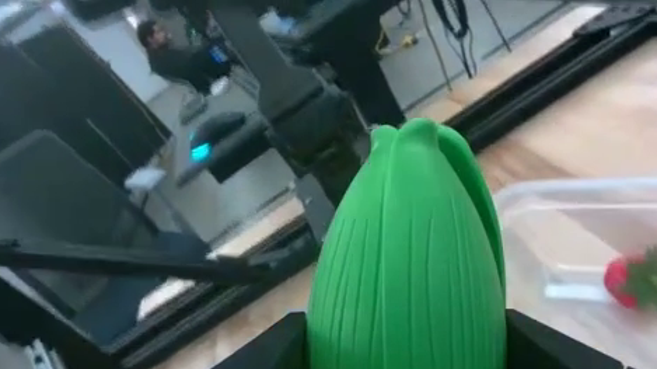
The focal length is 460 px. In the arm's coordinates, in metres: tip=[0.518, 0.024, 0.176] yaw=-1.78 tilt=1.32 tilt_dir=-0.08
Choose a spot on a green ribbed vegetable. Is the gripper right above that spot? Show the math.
Green ribbed vegetable: pixel (405, 309)
Where the gripper would land: (404, 327)
Offset right in the picture ≈ 0.009 m
Offset up in the picture ≈ -0.017 m, after correcting for the viewing angle (in raw pixels, the point is above the landing spot)
Picture right, in the arm's axes = (cos(yaw), sin(yaw)) = (cos(-1.78), sin(-1.78)) = (-0.208, -0.978)
Picture up, in the arm's axes = (-sin(yaw), cos(yaw)) = (0.978, -0.208)
Move = offset right × picture right + offset up × picture up = 0.009 × (-0.208, -0.978) + (-0.017) × (0.978, -0.208) = (-0.018, -0.005) m
Target = tip + move = (0.518, 0.024) + (-0.018, -0.005) = (0.500, 0.019) m
Length of the move = √((-0.018)² + (-0.005)²) = 0.019 m
Lined up (within 0.02 m)? 0.019 < 0.02, so yes
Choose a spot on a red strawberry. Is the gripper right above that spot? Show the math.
Red strawberry: pixel (635, 281)
Where the gripper would land: (404, 327)
Offset right in the picture ≈ 0.090 m
Offset up in the picture ≈ 0.124 m
Picture right, in the arm's axes = (cos(yaw), sin(yaw)) = (cos(-1.78), sin(-1.78)) = (-0.208, -0.978)
Picture up, in the arm's axes = (-sin(yaw), cos(yaw)) = (0.978, -0.208)
Move = offset right × picture right + offset up × picture up = 0.090 × (-0.208, -0.978) + 0.124 × (0.978, -0.208) = (0.103, -0.114) m
Target = tip + move = (0.518, 0.024) + (0.103, -0.114) = (0.621, -0.090) m
Length of the move = √(0.103² + (-0.114)²) = 0.154 m
Lined up (within 0.02 m)? 0.154 ≥ 0.02, so no
